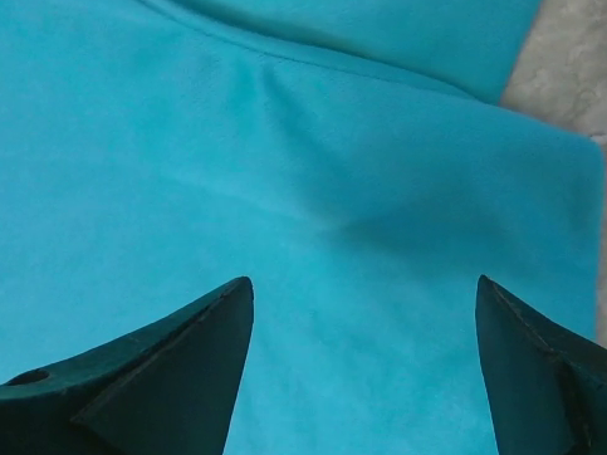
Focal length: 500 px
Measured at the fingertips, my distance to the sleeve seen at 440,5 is 103 millimeters.
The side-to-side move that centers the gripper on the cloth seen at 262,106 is 40 millimeters left.
